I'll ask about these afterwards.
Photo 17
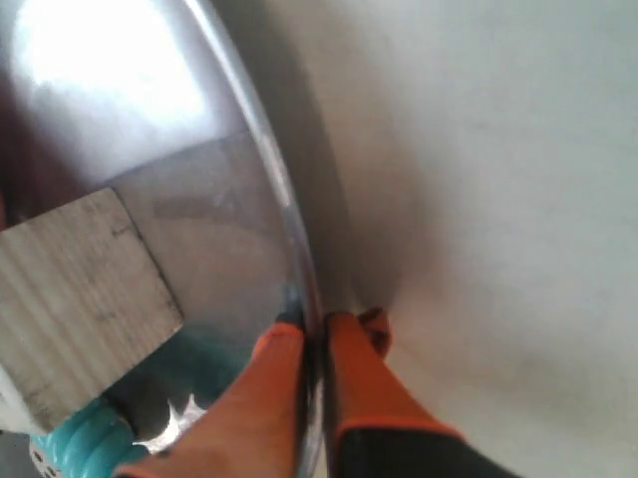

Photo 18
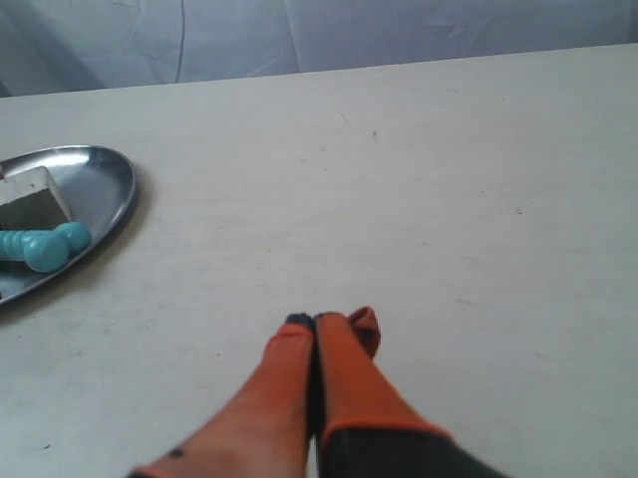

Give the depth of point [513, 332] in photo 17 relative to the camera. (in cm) About 11.4 cm.
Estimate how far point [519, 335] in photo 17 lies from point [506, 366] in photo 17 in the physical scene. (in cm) About 1.1 cm.
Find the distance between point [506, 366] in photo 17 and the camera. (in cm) About 11.9 cm.
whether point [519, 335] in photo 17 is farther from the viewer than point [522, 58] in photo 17 Yes.
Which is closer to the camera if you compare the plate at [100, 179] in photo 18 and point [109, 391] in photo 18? Point [109, 391] in photo 18.
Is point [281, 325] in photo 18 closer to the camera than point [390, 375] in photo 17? No.
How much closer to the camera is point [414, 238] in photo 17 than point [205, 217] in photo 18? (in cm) 33.2 cm.
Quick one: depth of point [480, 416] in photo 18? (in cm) About 26.9 cm.
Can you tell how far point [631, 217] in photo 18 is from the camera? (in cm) About 36.5 cm.
